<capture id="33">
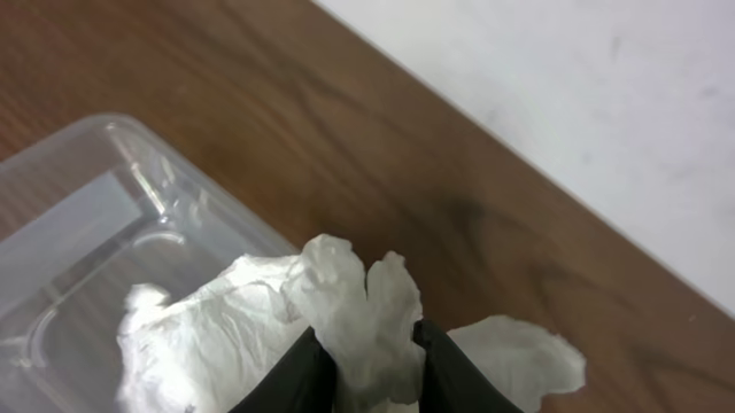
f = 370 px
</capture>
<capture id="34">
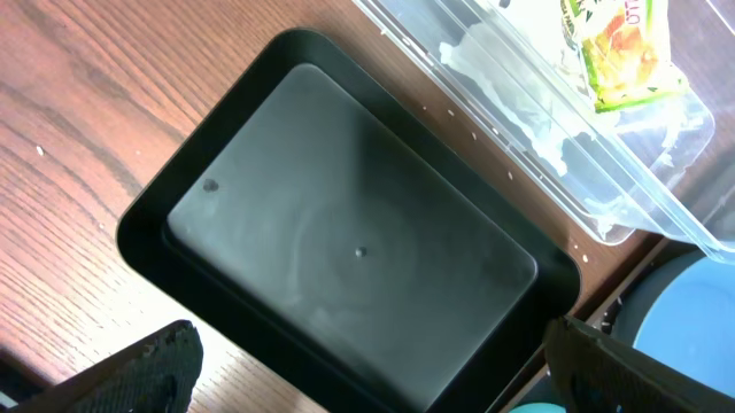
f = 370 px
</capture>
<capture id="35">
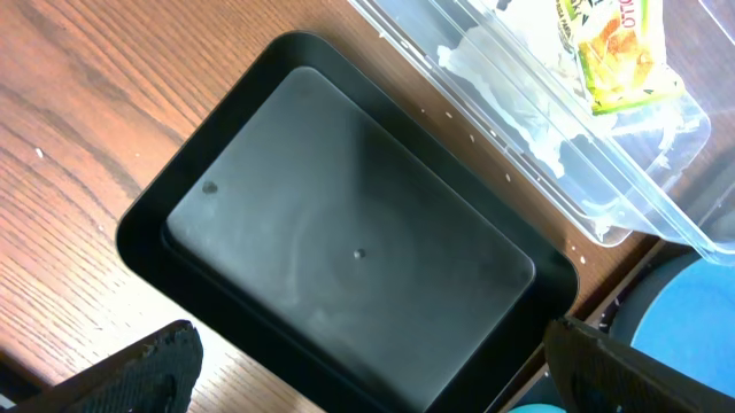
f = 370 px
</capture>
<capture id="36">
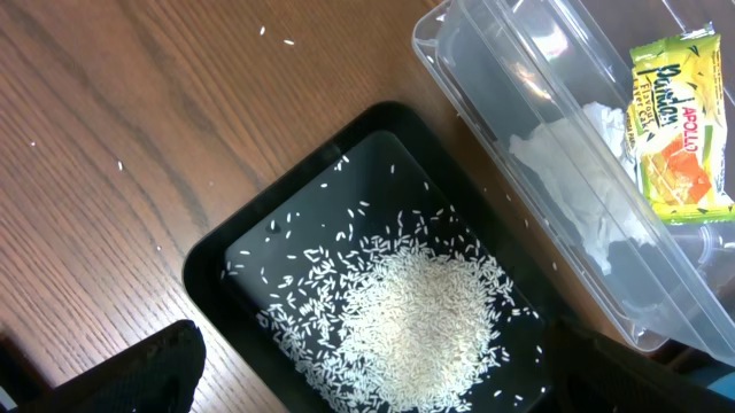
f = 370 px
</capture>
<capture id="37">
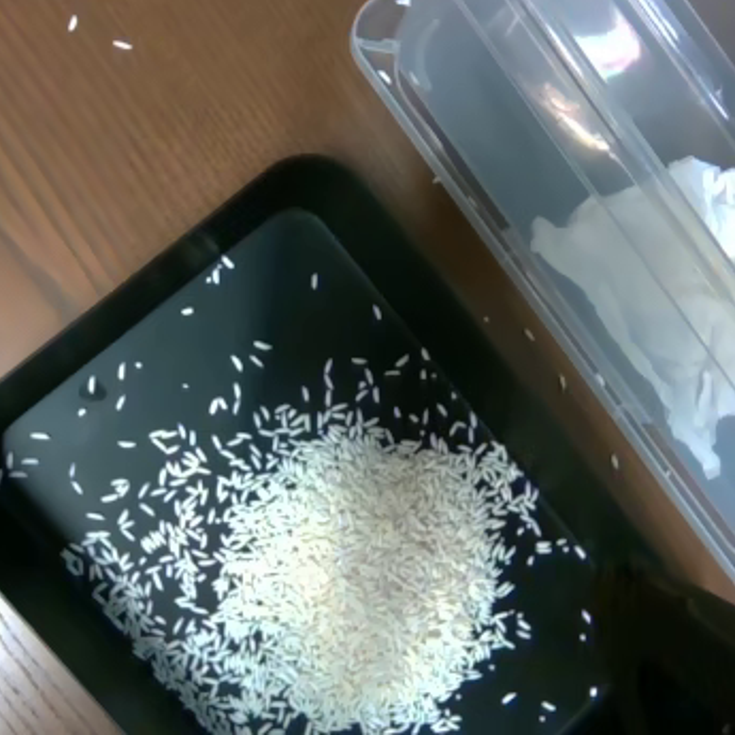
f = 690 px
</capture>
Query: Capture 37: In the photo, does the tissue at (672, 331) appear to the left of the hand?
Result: No
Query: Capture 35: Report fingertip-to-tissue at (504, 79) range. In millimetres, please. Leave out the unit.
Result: 187
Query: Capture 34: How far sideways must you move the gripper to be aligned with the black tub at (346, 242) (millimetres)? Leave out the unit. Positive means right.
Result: -17
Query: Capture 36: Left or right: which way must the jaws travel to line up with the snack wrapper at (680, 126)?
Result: right
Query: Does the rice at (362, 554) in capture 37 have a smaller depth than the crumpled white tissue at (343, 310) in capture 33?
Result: No
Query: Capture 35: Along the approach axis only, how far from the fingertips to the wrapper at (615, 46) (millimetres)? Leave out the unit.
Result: 195
